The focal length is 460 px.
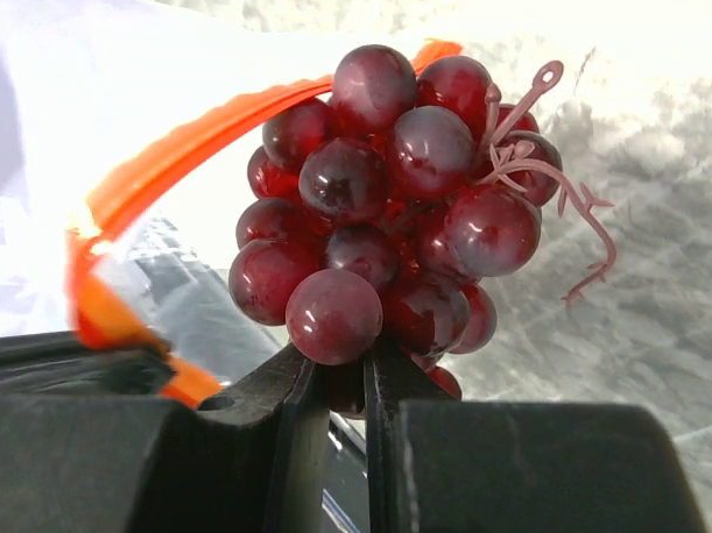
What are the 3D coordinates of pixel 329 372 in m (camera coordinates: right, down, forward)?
(-0.006, 0.026, 0.110)

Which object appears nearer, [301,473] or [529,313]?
[301,473]

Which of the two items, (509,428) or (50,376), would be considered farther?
(50,376)

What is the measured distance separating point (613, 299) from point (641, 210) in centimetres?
4.4

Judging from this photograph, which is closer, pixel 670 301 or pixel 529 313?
pixel 670 301

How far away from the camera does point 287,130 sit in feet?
0.372

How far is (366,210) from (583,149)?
15.3 centimetres

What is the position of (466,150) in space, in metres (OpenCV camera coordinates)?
(0.024, -0.026, 0.100)

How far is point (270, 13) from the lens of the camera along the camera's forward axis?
335 millimetres

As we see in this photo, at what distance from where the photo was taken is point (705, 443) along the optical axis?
0.200 metres

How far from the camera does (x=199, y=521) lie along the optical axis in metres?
0.043

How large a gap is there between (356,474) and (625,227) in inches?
11.17

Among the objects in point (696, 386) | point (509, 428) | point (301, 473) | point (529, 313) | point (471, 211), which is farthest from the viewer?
point (529, 313)

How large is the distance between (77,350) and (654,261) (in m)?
0.220

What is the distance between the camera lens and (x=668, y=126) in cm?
18.6

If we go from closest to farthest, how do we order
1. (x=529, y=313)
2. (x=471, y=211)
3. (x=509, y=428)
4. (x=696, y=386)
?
(x=509, y=428) → (x=471, y=211) → (x=696, y=386) → (x=529, y=313)

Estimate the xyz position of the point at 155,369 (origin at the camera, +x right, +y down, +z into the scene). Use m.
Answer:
(-0.051, 0.026, 0.117)

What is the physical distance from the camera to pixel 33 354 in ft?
0.354

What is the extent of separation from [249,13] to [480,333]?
0.330 metres

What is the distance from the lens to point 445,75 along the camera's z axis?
0.361ft

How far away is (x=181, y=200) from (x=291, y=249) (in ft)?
1.353

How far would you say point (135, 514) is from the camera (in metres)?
0.032

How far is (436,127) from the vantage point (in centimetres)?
9.8
